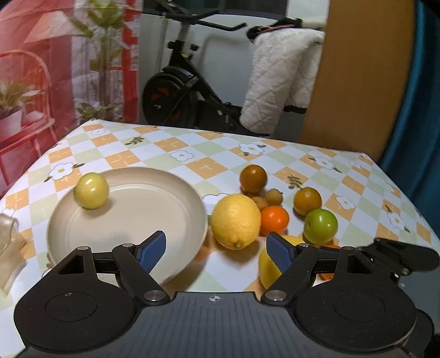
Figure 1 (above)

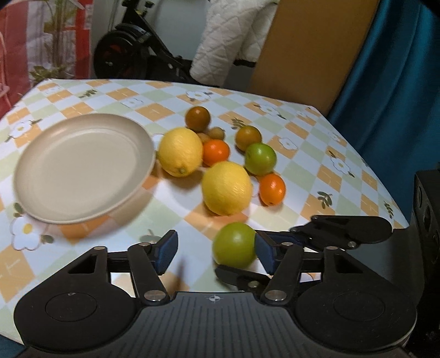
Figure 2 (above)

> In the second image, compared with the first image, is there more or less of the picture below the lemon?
more
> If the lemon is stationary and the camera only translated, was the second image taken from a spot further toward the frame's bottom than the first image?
yes
